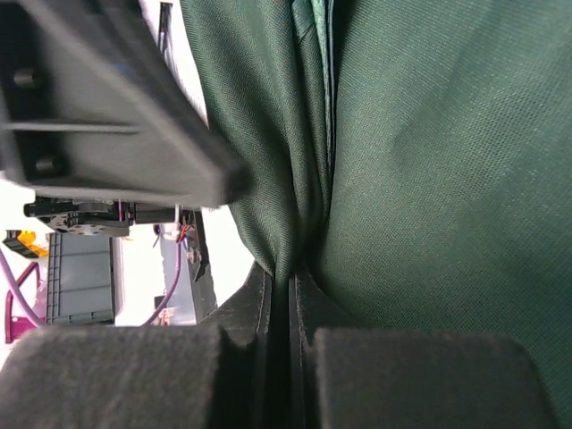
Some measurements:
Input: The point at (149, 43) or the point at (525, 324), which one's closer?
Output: the point at (525, 324)
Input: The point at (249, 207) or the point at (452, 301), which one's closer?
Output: the point at (452, 301)
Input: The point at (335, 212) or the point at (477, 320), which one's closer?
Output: the point at (477, 320)
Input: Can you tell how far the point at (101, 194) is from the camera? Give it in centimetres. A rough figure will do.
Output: around 12 cm
